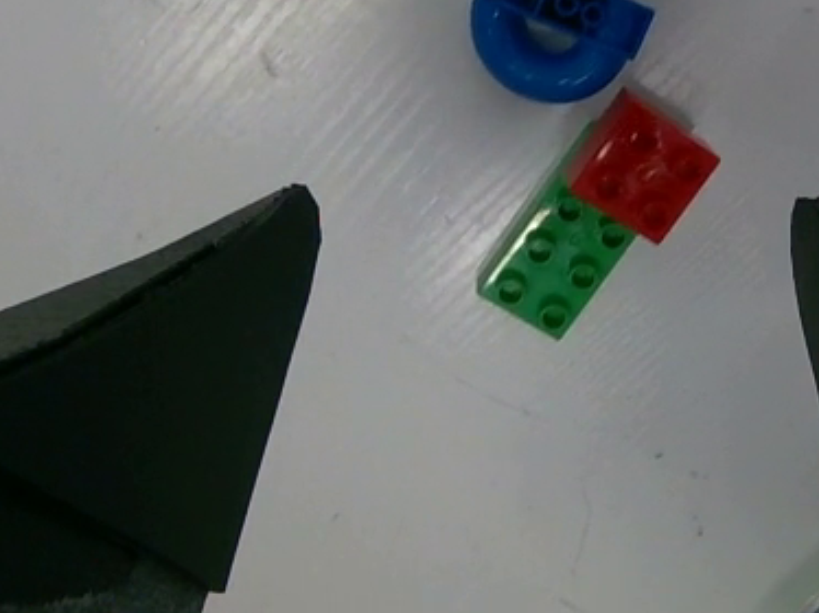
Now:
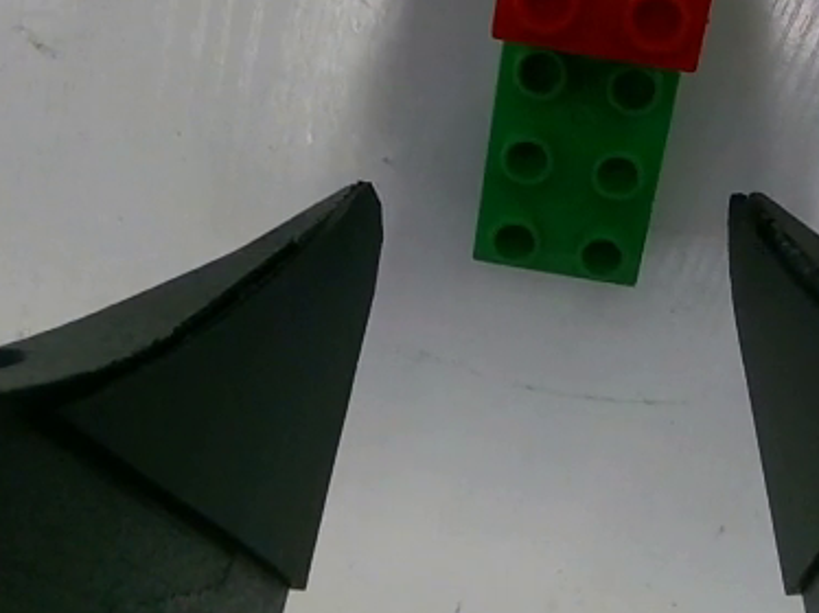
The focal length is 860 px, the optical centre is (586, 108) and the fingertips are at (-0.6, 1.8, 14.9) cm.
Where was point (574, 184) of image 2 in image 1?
[557, 273]
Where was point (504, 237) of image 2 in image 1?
[506, 288]
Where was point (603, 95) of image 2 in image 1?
[596, 234]
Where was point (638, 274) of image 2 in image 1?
[564, 335]
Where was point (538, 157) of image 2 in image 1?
[547, 252]
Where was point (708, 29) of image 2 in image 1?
[672, 228]
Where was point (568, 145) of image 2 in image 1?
[564, 251]
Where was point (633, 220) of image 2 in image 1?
[577, 304]
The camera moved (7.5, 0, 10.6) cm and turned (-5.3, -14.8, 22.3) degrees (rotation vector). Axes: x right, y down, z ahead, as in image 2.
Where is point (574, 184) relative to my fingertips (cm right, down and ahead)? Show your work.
In image 1: (557, 273)
Lens distortion: small
Without the rotation = (557, 273) rotated by (5.3, 14.8, -22.3) degrees = (827, 152)
Shift in x = 827 − 574 = 253 px
Pixels from centre = 827 − 586 = 241 px
Depth = (focal length × move right − pixels from centre × move ahead) / shift = (860 × 7.5 − 241 × 10.6) / 253 = (6450 − 2554.6) / 253 = 3895.4 / 253 = 15.4 cm
Right of the camera = (x − centre x) × depth / focal length = (574 − 586) × 15.4 / 860 = -0.2 cm
Down from the camera = (y − centre y) × depth / focal length = (184 − 108) × 15.4 / 860 = 1.4 cm
From the fingertips = (right, down, depth) − fingertips = (-0.2, 1.4, 15.4) − (-0.6, 1.8, 14.9) = (0.4, -0.4, 0.5) cm
Would closing now pinch that exact spot? maybe
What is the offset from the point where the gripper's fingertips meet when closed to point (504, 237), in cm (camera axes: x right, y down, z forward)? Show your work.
In image 1: (506, 288)
Lens distortion: small
Without the rotation = (506, 288) rotated by (5.3, 14.8, -22.3) degrees = (784, 184)
Shift in x = 784 − 504 = 280 px
Pixels from centre = 784 − 586 = 198 px
Depth = (focal length × move right − pixels from centre × move ahead) / shift = (860 × 7.5 − 198 × 10.6) / 280 = (6450 − 2098.8) / 280 = 4351.2 / 280 = 15.5 cm
Right of the camera = (x − centre x) × depth / focal length = (504 − 586) × 15.5 / 860 = -1.5 cm
Down from the camera = (y − centre y) × depth / focal length = (237 − 108) × 15.5 / 860 = 2.3 cm
From the fingertips = (right, down, depth) − fingertips = (-1.5, 2.3, 15.5) − (-0.6, 1.8, 14.9) = (-0.9, 0.5, 0.6) cm
Would closing now pinch that exact spot? yes
